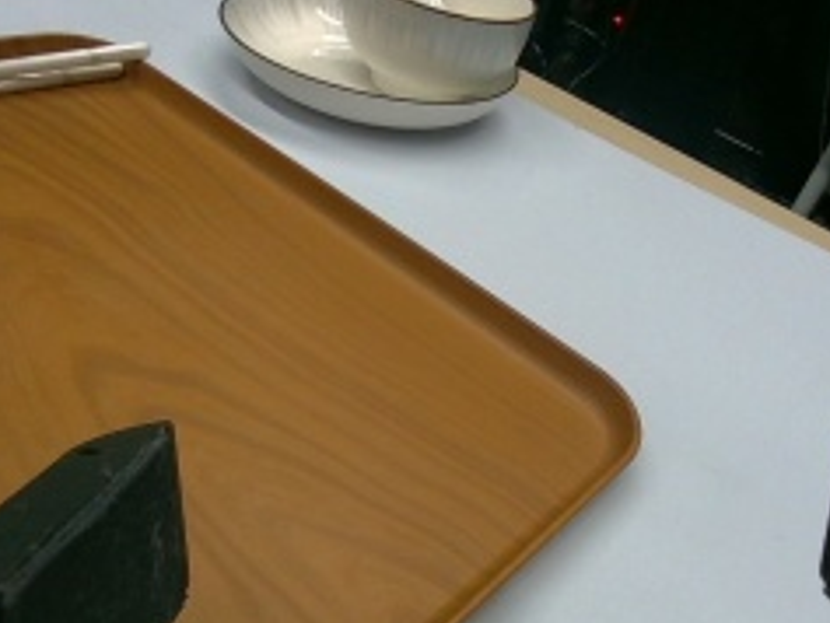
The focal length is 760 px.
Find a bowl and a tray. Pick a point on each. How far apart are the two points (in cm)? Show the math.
Bowl: at (439, 40), depth: about 40.6 cm
Tray: at (26, 271), depth: about 28.1 cm
Offset in the image plane: about 21.2 cm
Depth offset = 40.6 - 28.1 = 12.5 cm
Distance = sqrt(offset in the image plane^2 + depth offset^2) = sqrt(21.2^2 + 12.5^2) = 24.6 cm
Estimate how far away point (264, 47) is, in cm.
47.6
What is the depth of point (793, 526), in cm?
27.5
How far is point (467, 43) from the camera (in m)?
0.410
